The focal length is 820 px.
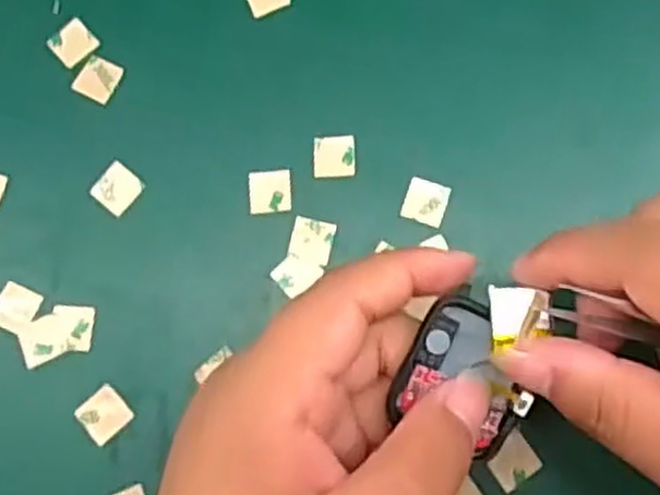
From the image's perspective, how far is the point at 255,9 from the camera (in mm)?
319

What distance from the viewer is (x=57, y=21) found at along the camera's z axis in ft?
1.079

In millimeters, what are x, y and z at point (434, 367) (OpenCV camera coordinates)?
(31, 35, 246)

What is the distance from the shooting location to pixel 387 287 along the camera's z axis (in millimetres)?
240

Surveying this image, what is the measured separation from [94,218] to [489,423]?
0.534ft

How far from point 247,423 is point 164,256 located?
0.344 ft

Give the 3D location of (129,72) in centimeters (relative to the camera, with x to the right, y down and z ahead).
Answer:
(-7.8, -6.9, 32.4)

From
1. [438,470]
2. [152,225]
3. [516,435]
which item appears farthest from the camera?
[152,225]

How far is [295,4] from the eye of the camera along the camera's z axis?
318mm

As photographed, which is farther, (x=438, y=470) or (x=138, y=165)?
(x=138, y=165)

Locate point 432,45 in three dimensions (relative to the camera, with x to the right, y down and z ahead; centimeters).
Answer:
(4.0, -7.9, 30.9)

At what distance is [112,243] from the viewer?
314 millimetres

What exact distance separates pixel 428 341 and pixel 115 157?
14.6cm

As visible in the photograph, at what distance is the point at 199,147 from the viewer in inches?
12.43

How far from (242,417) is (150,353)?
0.295 ft

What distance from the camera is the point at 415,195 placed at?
0.988 ft

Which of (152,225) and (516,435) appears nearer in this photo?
(516,435)

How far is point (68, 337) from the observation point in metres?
0.310

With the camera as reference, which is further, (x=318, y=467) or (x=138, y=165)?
(x=138, y=165)

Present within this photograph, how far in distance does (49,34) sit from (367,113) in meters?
0.130

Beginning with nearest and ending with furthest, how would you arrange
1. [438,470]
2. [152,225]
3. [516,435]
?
1. [438,470]
2. [516,435]
3. [152,225]

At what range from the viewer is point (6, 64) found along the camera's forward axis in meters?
0.328

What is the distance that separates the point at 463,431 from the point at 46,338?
0.160 meters
